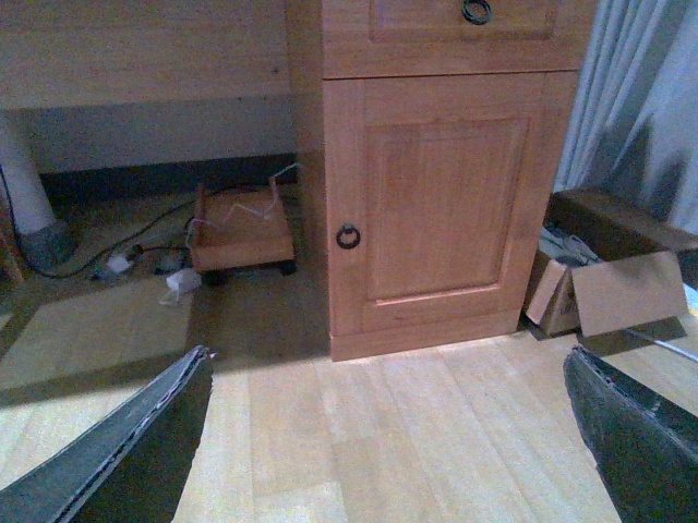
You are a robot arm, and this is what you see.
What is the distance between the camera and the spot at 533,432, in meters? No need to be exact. 0.73 m
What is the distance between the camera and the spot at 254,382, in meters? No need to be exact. 0.84 m
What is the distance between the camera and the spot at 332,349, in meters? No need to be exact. 0.84 m
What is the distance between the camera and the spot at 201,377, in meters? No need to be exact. 0.09 m
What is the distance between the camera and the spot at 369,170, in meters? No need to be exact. 0.69 m
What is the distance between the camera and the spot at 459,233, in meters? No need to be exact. 0.78 m
